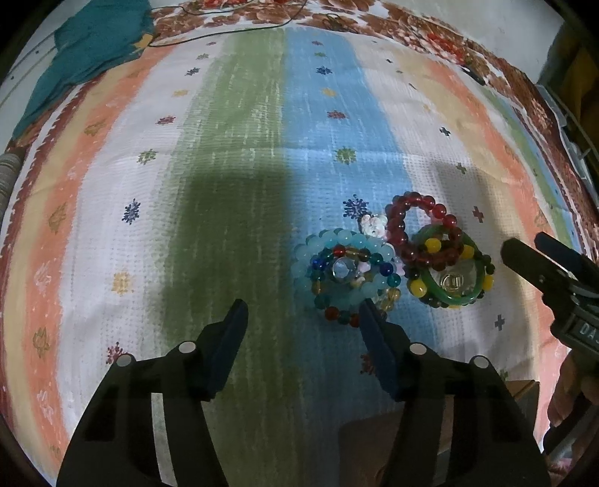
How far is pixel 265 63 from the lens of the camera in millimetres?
247

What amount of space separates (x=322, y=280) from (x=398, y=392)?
0.098 m

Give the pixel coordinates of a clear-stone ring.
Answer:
(342,267)

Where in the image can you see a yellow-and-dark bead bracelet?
(419,288)

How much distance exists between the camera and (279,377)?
128mm

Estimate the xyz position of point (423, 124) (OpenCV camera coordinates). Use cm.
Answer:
(15.0, -15.3, 23.0)

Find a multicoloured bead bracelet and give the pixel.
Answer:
(387, 269)

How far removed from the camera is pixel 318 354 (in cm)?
13.7

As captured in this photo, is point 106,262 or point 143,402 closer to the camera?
point 143,402

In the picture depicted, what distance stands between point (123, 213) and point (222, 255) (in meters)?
0.103

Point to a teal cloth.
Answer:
(94, 49)

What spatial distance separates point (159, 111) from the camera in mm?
197

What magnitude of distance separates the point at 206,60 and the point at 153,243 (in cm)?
30.3

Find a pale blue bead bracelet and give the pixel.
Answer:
[318,239]

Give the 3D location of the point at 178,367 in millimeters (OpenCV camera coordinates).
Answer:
(-43, 41, 62)

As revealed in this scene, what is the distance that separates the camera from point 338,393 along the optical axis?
0.129 metres

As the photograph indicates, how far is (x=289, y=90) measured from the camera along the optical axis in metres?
0.226

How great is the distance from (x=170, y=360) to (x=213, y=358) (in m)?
0.016

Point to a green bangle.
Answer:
[454, 299]

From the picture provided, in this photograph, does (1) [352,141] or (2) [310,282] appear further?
(1) [352,141]

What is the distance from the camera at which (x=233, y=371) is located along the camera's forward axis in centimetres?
12.5

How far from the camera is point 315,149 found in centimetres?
19.6

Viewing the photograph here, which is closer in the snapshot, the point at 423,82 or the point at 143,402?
the point at 143,402
